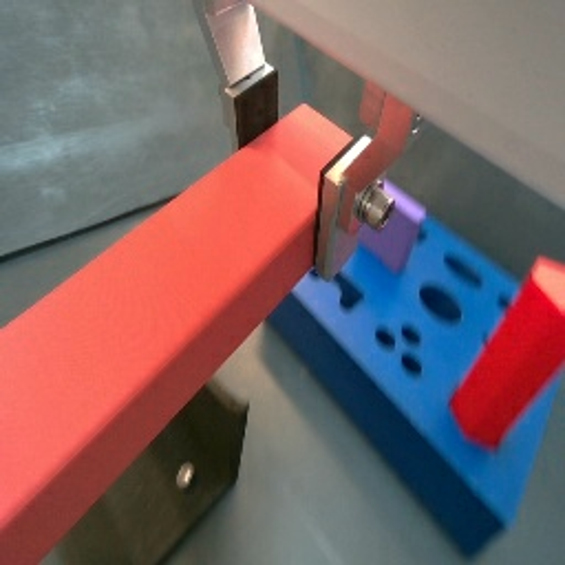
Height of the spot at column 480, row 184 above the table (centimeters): 7.0
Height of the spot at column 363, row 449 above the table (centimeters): 0.0
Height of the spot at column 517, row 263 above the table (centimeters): 2.6
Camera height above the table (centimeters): 25.5
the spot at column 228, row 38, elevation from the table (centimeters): 22.1
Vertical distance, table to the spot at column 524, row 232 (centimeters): 5.4
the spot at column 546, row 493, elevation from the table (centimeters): 0.0
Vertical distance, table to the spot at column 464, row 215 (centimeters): 3.5
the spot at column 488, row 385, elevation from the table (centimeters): 8.8
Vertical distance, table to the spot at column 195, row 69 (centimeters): 8.8
